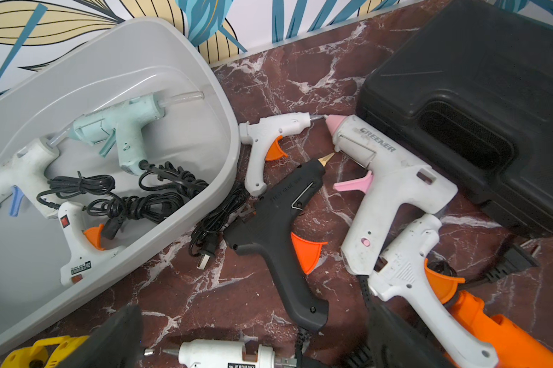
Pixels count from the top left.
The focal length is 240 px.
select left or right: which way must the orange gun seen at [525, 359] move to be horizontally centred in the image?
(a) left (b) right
a

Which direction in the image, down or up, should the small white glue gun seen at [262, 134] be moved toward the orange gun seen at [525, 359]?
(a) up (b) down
b

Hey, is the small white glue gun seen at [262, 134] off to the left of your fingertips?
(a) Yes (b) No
b

